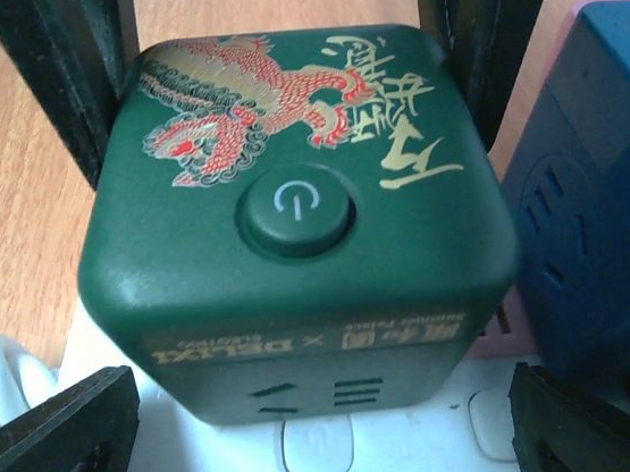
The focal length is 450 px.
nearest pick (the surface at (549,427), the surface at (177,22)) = surface at (549,427)
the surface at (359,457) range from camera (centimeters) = 9.5
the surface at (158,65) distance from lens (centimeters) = 7.3
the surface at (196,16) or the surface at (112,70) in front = surface at (112,70)
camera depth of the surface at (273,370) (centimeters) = 6.5
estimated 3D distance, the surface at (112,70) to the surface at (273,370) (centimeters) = 5.7
